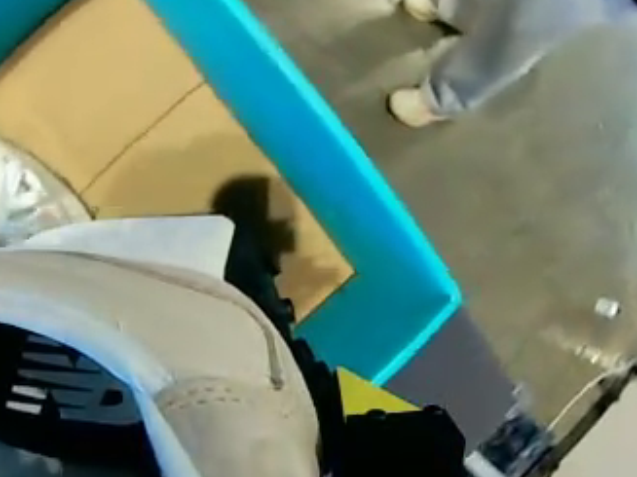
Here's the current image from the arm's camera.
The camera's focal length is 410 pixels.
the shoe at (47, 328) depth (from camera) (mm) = 71
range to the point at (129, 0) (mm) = 276
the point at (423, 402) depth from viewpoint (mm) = 427
